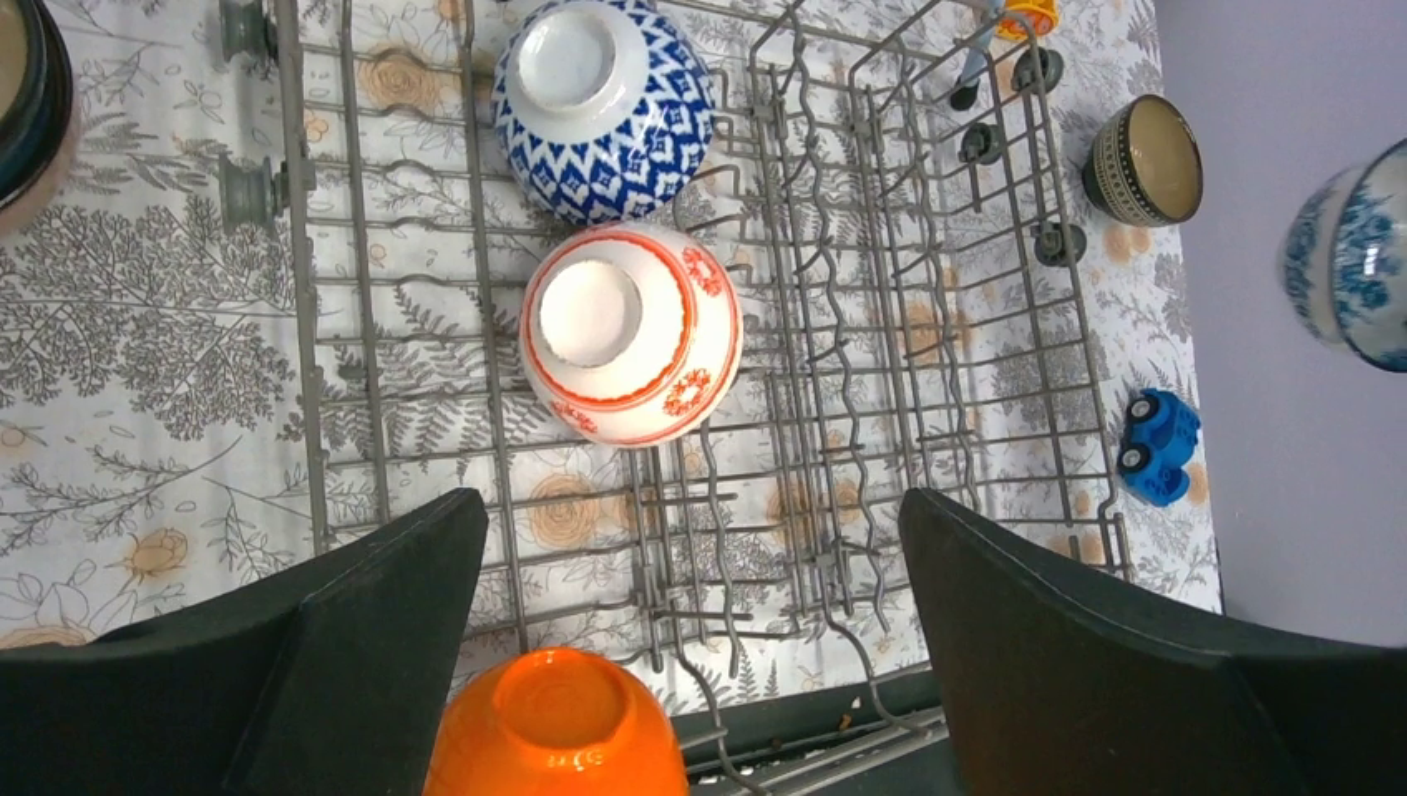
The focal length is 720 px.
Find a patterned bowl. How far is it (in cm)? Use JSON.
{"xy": [603, 87], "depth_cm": 31.2}
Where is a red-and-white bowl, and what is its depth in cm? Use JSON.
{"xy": [632, 314], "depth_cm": 30.3}
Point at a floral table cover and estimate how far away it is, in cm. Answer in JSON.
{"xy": [153, 468], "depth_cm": 29.5}
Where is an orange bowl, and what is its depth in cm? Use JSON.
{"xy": [555, 728], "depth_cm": 26.4}
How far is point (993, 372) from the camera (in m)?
0.552
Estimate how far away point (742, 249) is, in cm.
45.2
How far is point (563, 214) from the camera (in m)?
0.363
